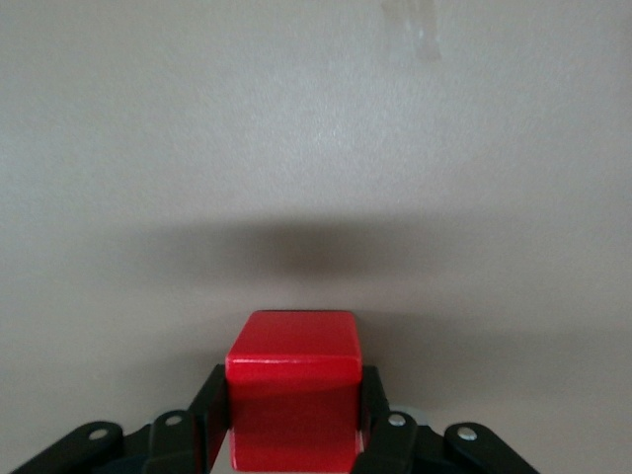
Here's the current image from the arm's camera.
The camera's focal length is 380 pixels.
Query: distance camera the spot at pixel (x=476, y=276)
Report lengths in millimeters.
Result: 178 mm
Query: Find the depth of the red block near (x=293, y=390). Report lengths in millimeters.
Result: 141 mm
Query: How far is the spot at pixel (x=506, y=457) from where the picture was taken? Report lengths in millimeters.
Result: 96 mm
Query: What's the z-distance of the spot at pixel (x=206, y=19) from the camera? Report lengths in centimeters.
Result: 16.2 cm
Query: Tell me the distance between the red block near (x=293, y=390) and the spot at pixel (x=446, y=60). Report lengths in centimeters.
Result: 14.9 cm
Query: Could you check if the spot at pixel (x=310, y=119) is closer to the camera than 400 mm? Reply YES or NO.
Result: YES
